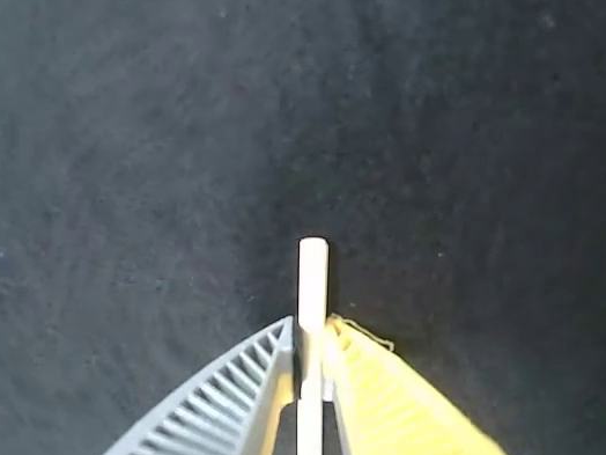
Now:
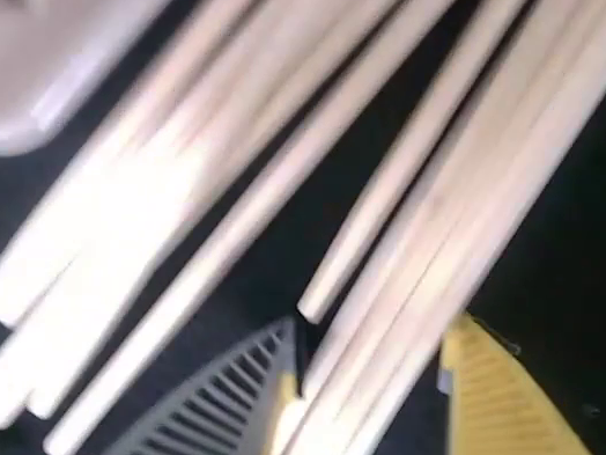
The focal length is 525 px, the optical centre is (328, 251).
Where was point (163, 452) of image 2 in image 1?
on the gripper
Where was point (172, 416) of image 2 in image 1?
on the gripper
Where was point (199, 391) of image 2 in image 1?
on the gripper
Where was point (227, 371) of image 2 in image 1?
on the gripper
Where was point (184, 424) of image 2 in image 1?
on the gripper
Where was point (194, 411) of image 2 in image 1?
on the gripper
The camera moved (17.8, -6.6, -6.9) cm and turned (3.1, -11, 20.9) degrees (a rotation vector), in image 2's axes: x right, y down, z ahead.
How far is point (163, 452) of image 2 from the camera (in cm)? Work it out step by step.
Match in image 1: it moves with the camera, so can't triangulate
Depth by eye ≈ 8.5 cm
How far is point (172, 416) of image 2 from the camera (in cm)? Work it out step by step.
Match in image 1: it moves with the camera, so can't triangulate
Depth by eye ≈ 9.2 cm
